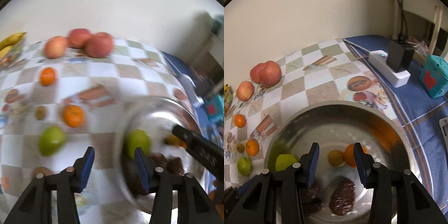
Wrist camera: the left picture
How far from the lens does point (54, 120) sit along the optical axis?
0.172 metres

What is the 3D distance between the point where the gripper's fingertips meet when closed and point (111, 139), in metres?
0.052

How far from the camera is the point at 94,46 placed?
23.4 centimetres

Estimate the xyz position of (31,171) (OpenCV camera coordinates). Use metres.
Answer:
(-0.140, 0.097, 0.120)

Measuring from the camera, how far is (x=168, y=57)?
15.60 inches

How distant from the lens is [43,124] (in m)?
0.164

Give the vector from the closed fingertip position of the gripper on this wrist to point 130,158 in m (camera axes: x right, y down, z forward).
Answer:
(0.030, 0.032, 0.040)

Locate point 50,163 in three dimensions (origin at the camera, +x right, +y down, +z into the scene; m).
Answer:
(-0.102, 0.082, 0.137)

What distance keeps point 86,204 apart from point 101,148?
10.3cm

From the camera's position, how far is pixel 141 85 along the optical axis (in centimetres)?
24.2

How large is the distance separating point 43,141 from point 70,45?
0.976ft

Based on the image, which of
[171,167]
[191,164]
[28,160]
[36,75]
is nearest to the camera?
[28,160]

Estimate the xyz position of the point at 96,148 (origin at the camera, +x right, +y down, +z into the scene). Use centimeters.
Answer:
(-2.6, 5.9, 16.6)

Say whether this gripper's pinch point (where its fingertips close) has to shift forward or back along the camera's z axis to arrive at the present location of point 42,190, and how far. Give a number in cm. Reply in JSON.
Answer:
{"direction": "back", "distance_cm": 8.2}

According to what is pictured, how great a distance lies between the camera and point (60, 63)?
0.235 meters

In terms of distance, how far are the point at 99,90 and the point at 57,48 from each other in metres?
0.174

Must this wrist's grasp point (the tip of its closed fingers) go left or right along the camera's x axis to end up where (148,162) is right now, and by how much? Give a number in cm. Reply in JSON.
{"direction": "right", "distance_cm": 3.1}

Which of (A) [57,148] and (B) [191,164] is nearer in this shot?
(A) [57,148]

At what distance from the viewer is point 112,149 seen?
0.171 meters

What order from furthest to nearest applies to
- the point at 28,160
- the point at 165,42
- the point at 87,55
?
the point at 165,42 → the point at 87,55 → the point at 28,160

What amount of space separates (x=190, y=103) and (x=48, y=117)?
37.0 centimetres

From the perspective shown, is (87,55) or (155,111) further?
(87,55)

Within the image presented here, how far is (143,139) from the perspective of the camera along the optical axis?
0.501 feet

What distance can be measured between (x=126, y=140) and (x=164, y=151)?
3.71 inches

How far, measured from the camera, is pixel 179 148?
198 millimetres

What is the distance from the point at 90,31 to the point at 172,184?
393 millimetres

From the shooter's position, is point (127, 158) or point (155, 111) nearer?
point (127, 158)
